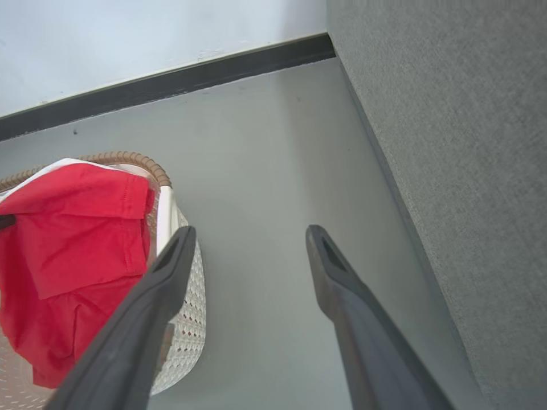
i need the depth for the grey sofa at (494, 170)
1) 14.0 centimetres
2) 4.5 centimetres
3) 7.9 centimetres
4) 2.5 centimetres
1)
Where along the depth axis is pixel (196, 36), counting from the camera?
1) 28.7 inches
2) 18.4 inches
2)
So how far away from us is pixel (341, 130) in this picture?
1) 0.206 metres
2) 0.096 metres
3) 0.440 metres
3)
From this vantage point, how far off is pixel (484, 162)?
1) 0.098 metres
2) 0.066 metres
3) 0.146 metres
3)
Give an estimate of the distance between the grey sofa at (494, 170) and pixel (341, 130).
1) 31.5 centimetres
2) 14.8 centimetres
1)
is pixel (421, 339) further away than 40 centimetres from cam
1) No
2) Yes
1)
